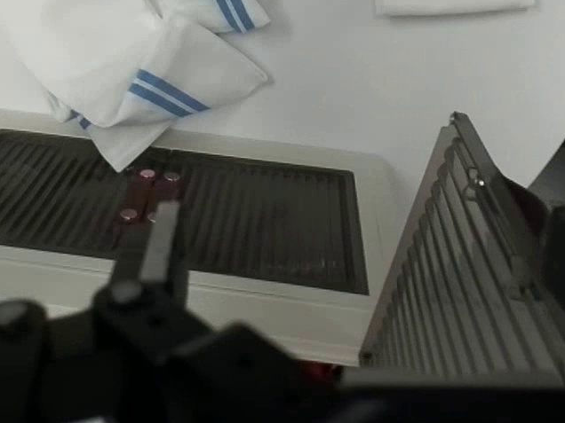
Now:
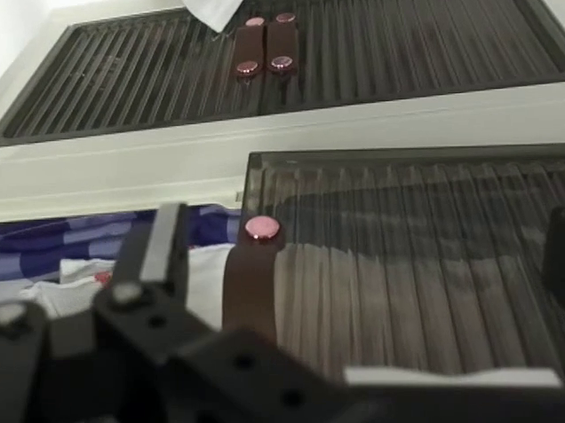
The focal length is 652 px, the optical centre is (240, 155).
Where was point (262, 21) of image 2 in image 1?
[153, 175]
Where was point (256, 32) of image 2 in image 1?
[144, 184]
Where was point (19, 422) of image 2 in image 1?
on the gripper
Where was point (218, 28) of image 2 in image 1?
[118, 169]
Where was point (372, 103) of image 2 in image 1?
[210, 271]
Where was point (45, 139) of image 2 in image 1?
out of view
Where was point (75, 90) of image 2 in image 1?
out of view
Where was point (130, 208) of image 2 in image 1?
hidden
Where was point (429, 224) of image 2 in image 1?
hidden
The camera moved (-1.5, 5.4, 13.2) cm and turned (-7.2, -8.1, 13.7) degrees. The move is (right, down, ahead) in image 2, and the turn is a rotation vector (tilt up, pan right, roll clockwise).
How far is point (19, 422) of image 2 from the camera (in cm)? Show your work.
Match in image 1: it moves with the camera, so can't triangulate
Depth by eye ≈ 8.6 cm
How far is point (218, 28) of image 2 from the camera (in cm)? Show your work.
Match in image 1: (118, 169)
Lens distortion: small
With the camera's turn undone = (118, 169) rotated by (7.2, 8.1, -13.7) degrees = (208, 105)
Disparity in y = 105 - 28 = 77 px
Pixels from centre = 105 - 155 = -50 px
Depth = (focal length * move down - pixels from centre * move ahead) / disparity = (652 * 5.4 - (-50) * 13.2) / 77 = (3520.8 - (-660)) / 77 = 4180.8 / 77 = 54.3 cm
